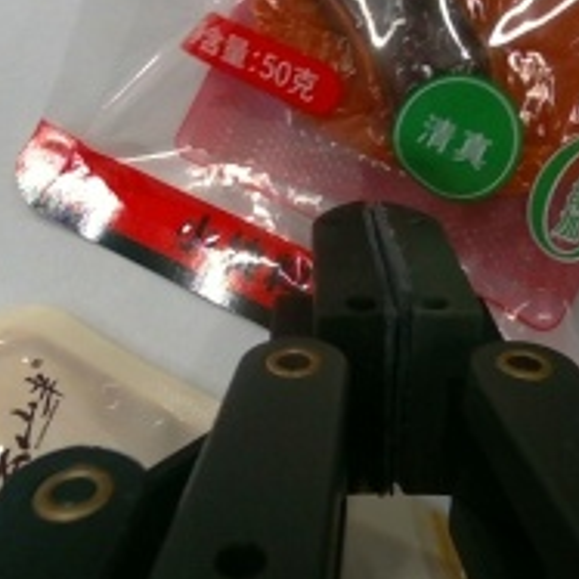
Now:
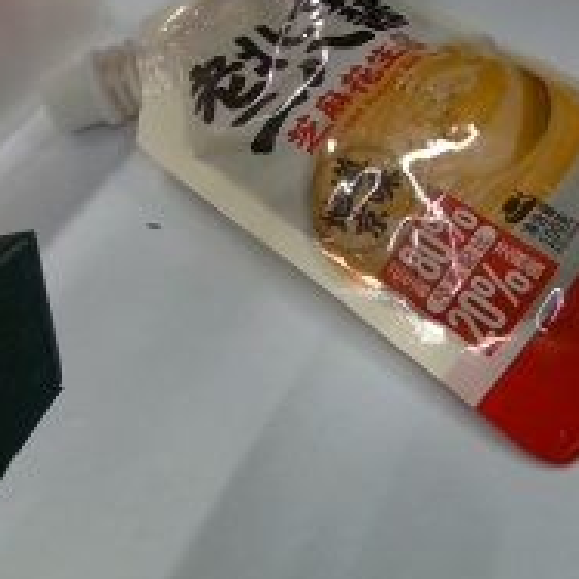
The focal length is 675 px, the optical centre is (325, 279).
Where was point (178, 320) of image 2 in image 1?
out of view
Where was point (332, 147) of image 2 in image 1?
out of view
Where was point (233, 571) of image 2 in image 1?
out of view
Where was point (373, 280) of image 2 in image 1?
out of view
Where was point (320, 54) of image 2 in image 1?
out of view
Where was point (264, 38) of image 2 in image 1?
out of view
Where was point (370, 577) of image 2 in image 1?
out of view
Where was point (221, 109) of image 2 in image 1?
out of view
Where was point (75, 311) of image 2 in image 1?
out of view
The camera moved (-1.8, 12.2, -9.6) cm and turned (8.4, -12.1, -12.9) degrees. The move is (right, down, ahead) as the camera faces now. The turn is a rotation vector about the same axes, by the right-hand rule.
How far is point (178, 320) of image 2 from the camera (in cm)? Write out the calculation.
Same point in image 1: out of view, so can't triangulate
Estimated depth ≈ 15.8 cm
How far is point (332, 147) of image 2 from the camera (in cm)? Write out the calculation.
Same point in image 1: out of view, so can't triangulate
Estimated depth ≈ 15.5 cm
